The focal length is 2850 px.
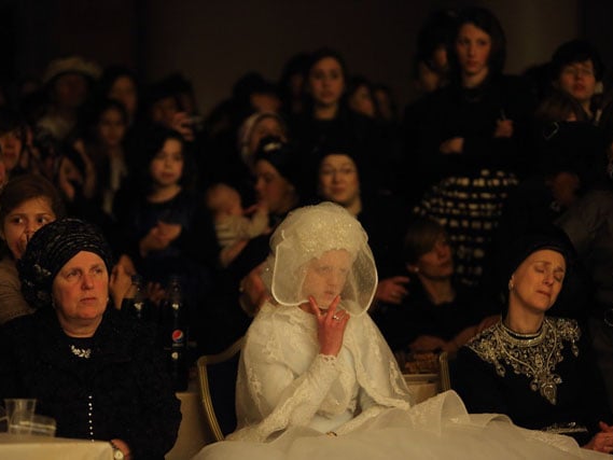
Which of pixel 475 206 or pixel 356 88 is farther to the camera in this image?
pixel 356 88

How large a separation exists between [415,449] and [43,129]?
5283 mm

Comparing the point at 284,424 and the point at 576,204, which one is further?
the point at 576,204

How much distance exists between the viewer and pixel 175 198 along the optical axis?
45.4ft

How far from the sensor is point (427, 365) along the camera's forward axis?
11.7 meters

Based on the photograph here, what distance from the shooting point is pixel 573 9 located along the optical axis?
54.5 feet

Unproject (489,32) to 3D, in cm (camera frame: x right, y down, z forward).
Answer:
(88, -95, 1366)

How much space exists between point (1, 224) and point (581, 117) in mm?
3335

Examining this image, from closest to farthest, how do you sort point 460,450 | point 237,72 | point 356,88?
1. point 460,450
2. point 356,88
3. point 237,72

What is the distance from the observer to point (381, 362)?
34.8 feet

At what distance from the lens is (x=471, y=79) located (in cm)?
1372

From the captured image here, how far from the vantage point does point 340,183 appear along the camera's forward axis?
13.2 metres

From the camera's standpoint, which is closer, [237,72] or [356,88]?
[356,88]

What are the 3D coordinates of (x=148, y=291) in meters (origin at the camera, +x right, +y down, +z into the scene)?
(-0.70, 0.27, 12.54)

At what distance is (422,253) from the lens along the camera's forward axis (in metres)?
13.0

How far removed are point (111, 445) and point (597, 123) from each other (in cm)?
519

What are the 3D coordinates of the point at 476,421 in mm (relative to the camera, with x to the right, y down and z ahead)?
(611, 689, 10220)

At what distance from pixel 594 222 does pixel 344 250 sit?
1.84m

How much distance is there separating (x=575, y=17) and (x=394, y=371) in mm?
6386

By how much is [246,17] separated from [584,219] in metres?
9.91

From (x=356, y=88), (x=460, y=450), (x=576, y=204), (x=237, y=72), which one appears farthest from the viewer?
(x=237, y=72)

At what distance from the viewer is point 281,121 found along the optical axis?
14.9 metres

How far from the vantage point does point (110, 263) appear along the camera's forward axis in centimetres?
977
